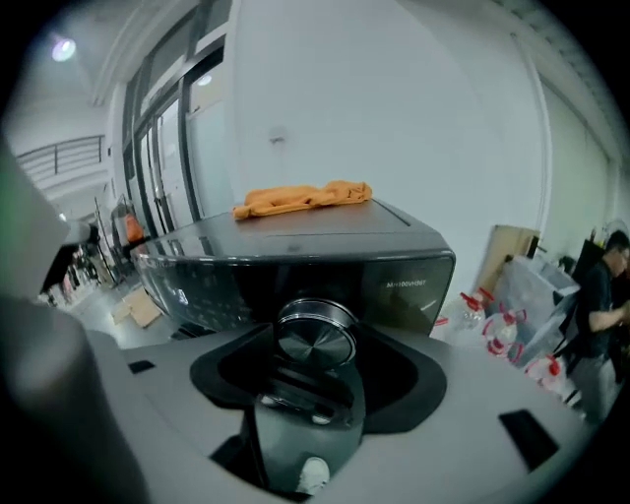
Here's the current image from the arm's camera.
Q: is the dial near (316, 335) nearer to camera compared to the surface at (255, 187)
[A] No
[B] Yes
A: [B] Yes
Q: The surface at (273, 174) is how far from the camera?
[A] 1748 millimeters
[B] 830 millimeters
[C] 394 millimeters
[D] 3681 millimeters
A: [B] 830 millimeters
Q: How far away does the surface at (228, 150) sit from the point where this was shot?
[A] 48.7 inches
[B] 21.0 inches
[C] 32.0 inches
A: [C] 32.0 inches
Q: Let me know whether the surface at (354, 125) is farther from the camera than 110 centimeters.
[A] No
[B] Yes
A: [A] No
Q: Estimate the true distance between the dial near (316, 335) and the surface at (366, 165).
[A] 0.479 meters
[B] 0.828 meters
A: [B] 0.828 meters
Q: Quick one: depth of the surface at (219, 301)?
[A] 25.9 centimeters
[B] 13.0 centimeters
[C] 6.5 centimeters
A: [B] 13.0 centimeters
